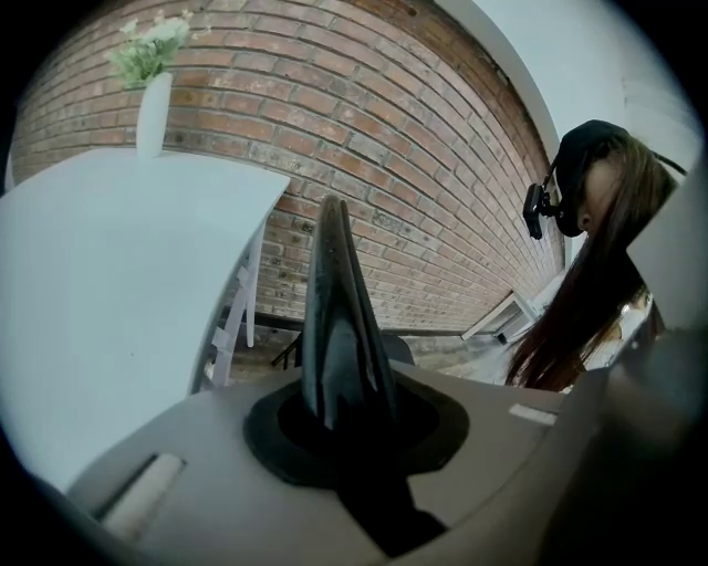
The distance between the camera and the brick wall at pixel x=420, y=145 comes out to 40.3 cm.
The camera depth at point x=280, y=244 is 54.8 cm.
The photo places point x=303, y=146 at a depth of 36.2 cm.
With point x=333, y=161 set to zero depth, point x=382, y=318 sits at 60.7 cm.
Point x=427, y=218 sits 58.7 cm from the camera.
